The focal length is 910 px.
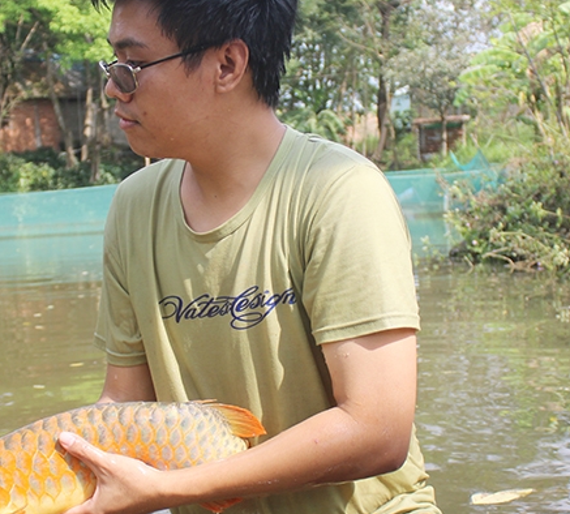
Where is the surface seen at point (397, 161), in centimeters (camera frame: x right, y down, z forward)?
(438, -374, 3576)

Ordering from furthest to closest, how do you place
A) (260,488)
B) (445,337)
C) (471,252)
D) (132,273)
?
(471,252) → (445,337) → (132,273) → (260,488)

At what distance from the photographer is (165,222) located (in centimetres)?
237

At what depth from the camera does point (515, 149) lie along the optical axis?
12.8m

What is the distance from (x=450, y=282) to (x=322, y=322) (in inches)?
342

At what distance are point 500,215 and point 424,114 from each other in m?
27.2

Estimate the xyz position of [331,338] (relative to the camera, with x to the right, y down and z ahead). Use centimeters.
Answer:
(10, 18, 201)

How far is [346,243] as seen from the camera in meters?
2.06

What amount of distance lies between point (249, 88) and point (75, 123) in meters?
35.0

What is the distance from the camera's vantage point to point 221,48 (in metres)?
2.19

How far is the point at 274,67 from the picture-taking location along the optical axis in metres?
2.30

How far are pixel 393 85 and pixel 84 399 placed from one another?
102 feet

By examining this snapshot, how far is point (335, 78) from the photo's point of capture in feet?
118

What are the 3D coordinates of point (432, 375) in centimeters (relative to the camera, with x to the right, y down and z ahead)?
(95, 76, 589)

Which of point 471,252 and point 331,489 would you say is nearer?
point 331,489

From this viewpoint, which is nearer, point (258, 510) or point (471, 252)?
point (258, 510)

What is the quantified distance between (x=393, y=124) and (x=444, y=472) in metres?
33.5

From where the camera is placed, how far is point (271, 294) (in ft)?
7.11

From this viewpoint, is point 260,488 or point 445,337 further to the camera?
point 445,337

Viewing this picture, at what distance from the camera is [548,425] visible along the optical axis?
470 cm

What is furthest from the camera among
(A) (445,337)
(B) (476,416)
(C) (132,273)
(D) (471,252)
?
(D) (471,252)

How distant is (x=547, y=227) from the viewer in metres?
10.8

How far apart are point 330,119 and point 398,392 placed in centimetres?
3127
